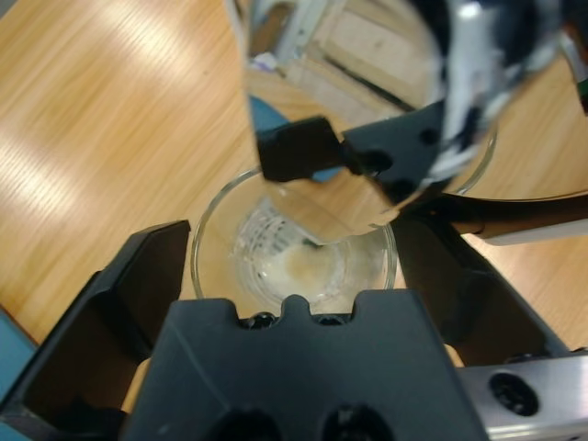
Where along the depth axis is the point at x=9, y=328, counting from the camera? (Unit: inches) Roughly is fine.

8 inches

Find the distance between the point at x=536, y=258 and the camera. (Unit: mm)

195 millimeters

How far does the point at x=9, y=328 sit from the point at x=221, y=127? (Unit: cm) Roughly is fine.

22 centimeters

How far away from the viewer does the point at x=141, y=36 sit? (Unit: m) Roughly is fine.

0.23 meters

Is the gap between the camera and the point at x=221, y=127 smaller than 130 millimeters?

no

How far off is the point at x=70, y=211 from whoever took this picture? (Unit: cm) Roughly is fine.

21 centimeters

